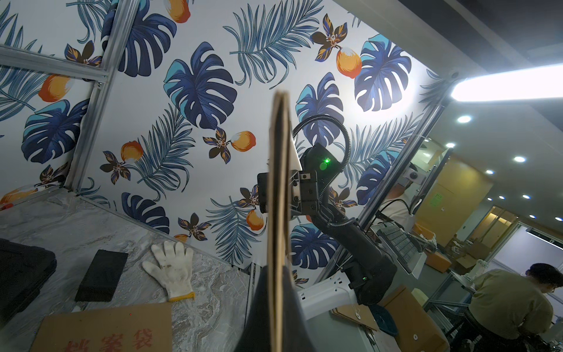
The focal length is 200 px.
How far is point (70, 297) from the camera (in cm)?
44.1
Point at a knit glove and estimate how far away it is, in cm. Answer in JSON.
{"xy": [174, 267], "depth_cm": 62.4}
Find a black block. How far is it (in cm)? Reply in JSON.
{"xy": [102, 274], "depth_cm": 47.6}
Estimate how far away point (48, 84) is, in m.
0.517
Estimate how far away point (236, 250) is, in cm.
81.2
